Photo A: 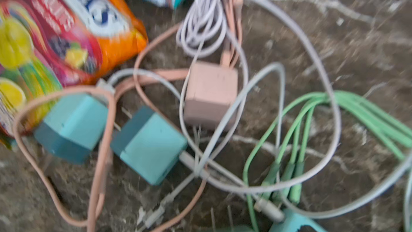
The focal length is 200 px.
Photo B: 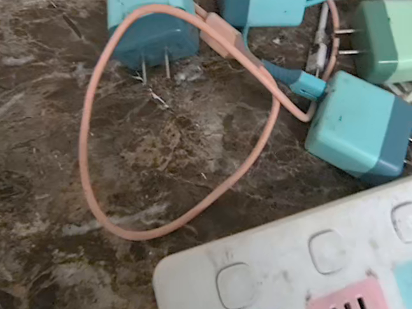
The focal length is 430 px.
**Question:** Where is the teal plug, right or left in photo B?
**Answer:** right

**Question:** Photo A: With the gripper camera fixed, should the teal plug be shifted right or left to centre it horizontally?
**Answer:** right

